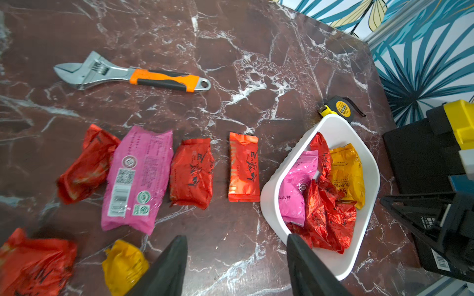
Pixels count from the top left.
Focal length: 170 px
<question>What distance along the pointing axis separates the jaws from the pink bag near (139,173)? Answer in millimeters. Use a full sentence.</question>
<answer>Moving straight along its axis, the tool tip reaches the level of the pink bag near (139,173) after 105 millimeters.</answer>
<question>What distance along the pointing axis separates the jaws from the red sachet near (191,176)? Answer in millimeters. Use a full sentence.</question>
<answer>Moving straight along its axis, the tool tip reaches the level of the red sachet near (191,176) after 115 millimeters.</answer>
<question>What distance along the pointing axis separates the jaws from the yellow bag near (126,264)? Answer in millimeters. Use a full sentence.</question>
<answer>Moving straight along its axis, the tool tip reaches the level of the yellow bag near (126,264) after 33 millimeters.</answer>
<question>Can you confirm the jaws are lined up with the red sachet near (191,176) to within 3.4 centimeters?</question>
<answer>Nope</answer>
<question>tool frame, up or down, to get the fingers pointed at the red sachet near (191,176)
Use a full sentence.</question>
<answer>To aim directly at the red sachet near (191,176), the end effector must shift, in its own frame, down.</answer>
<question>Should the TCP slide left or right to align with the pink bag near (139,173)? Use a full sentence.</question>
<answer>Relative to the gripper, the pink bag near (139,173) is on the left.</answer>
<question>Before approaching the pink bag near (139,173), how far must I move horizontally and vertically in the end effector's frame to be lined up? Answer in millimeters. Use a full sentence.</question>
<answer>Aligning the claw with the pink bag near (139,173) in the tool frame takes 118 millimeters left and 29 millimeters down.</answer>
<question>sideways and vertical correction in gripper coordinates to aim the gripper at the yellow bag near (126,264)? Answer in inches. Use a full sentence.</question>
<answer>To line the gripper up with the yellow bag near (126,264) in its own frame, it should move 4.2 inches left and 3.1 inches down.</answer>
